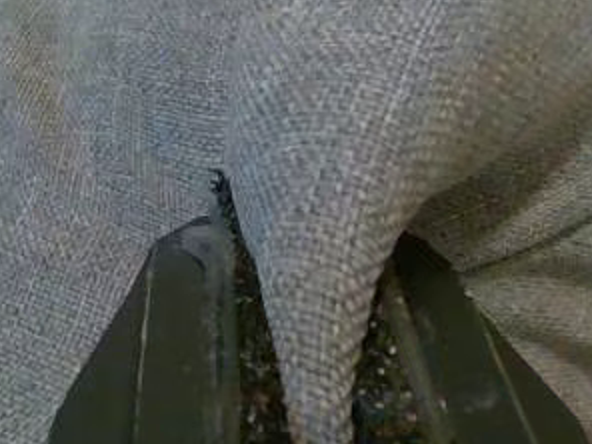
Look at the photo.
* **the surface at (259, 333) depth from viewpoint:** 0.071 m
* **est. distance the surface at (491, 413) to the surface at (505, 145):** 0.039 m
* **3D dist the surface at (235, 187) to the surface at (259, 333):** 0.020 m
